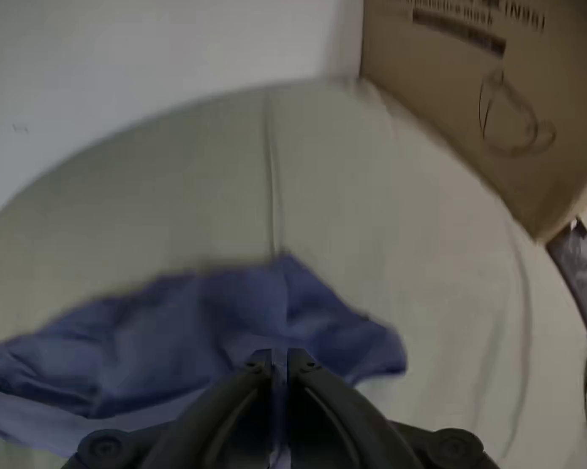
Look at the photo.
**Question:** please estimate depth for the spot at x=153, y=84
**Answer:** around 429 mm

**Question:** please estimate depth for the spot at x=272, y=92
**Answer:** around 391 mm

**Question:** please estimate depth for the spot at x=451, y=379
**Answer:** around 136 mm

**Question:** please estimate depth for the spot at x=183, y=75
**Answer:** around 444 mm

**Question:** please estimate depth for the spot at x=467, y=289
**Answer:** around 178 mm

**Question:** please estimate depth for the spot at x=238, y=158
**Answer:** around 277 mm

